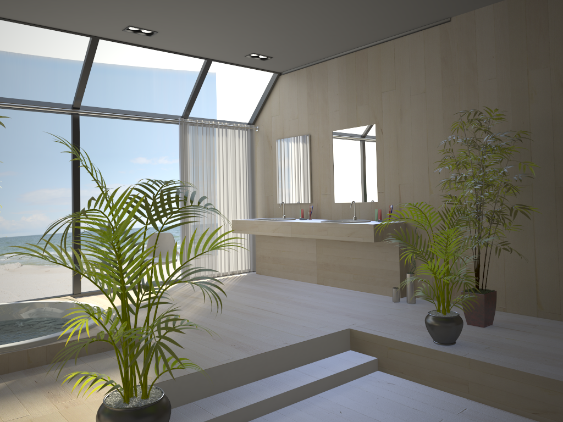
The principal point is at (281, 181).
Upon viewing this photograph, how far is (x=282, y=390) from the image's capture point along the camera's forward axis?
309 cm

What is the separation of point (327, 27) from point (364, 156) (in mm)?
1482

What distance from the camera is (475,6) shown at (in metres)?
4.44

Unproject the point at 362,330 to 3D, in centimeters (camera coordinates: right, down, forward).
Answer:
(63, 116, 381)

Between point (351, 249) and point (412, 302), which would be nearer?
point (412, 302)

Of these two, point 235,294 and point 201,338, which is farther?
point 235,294

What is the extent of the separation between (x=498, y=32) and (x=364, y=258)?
2602mm

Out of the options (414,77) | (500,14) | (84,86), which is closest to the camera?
(500,14)

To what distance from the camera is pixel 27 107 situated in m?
5.04

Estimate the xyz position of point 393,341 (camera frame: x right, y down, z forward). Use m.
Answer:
(0.82, 1.17, 3.55)

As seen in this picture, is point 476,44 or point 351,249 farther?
point 351,249

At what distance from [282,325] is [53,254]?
12.8m

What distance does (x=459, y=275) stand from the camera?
349 centimetres

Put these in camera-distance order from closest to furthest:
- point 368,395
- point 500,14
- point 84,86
point 368,395 < point 500,14 < point 84,86

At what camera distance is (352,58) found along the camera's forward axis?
5.65 meters

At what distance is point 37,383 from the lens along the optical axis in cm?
284

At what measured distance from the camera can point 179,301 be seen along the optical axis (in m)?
5.07

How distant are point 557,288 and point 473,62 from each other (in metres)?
2.11

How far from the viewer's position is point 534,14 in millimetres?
4115

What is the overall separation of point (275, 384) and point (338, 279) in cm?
254

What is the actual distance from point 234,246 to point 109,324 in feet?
10.2

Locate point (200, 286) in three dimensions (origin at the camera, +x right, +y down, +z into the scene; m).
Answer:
(-0.31, 0.41, 1.88)

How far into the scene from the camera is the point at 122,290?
1918mm
